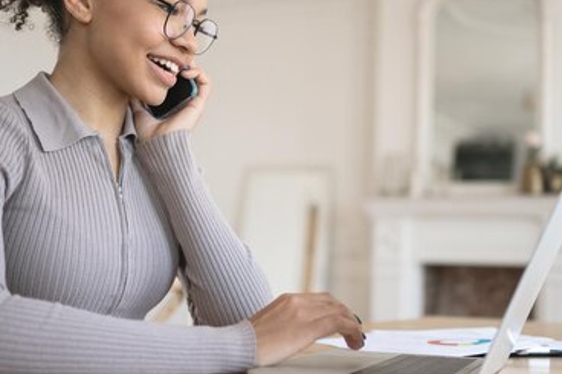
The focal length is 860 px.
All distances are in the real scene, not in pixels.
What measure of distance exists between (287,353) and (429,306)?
442cm

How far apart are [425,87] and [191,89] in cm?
383

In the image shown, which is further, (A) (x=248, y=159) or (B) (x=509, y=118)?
(A) (x=248, y=159)

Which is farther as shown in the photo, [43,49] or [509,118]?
[509,118]

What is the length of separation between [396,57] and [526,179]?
112cm

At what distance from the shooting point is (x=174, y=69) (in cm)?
132

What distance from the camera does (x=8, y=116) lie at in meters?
1.11

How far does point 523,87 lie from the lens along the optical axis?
486cm

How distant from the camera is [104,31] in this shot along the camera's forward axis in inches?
50.6

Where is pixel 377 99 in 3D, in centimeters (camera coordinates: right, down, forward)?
(59, -53, 527)

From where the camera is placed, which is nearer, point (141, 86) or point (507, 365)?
point (507, 365)

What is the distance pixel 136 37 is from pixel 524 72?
156 inches

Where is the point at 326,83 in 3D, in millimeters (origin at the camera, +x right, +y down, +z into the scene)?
(293, -677, 5601)

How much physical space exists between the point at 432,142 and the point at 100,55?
3982 mm

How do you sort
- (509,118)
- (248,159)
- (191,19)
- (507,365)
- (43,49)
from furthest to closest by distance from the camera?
(248,159), (509,118), (43,49), (191,19), (507,365)

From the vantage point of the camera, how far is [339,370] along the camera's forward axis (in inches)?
35.3

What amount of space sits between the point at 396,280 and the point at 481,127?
1015 mm

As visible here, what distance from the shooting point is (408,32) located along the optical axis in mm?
5204

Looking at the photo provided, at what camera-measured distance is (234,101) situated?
590 cm

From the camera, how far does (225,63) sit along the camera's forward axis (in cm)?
595

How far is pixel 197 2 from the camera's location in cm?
130

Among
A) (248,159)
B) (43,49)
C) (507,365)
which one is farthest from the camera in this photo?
(248,159)

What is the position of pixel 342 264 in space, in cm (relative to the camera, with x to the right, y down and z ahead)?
(39, 49, 546)
